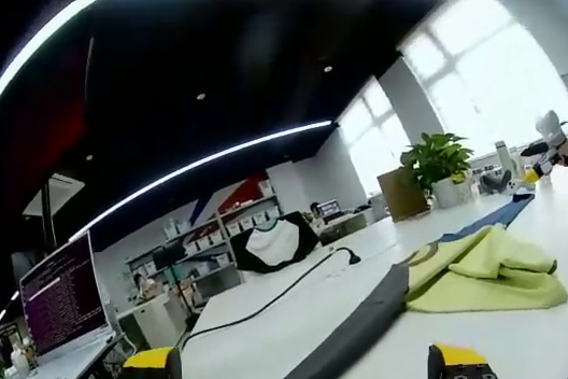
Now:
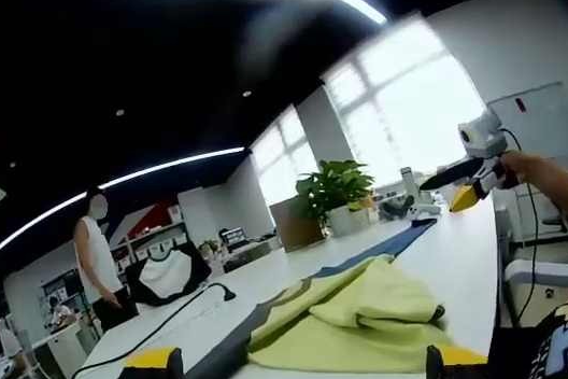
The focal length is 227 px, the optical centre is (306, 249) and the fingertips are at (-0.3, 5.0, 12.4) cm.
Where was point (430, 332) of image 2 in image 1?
[551, 279]
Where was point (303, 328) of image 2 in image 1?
[448, 281]
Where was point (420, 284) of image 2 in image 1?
[535, 246]
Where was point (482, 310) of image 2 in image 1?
out of view
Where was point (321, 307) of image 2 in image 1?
[458, 264]
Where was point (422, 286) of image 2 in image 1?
[537, 247]
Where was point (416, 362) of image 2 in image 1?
[549, 299]
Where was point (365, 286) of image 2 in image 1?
[496, 246]
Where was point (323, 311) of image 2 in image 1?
[463, 267]
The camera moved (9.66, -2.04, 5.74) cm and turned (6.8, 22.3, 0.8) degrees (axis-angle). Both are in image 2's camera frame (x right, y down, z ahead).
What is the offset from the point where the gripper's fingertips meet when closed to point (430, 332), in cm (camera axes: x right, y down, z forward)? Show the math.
Same point in image 1: (551, 279)
Lens distortion: too large to triangulate
Depth by eye ≈ 16.5 cm
Right of the camera ≈ 10.7 cm
Down from the camera ≈ 7.1 cm
From the fingertips = (right, down, depth) − fingertips = (10.7, 7.1, 16.5) − (-0.3, 5.0, 12.4) = (11.0, 2.1, 4.1) cm
Between the fingers? no
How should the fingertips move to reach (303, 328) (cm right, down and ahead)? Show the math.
Same point in image 1: (448, 281)
Lens distortion: too large to triangulate
Depth by eye ≈ 29.4 cm
Right of the camera ≈ -0.4 cm
Down from the camera ≈ 10.8 cm
From the fingertips = (right, down, depth) − fingertips = (-0.4, 10.8, 29.4) − (-0.3, 5.0, 12.4) = (-0.1, 5.8, 17.0) cm
Between the fingers? no
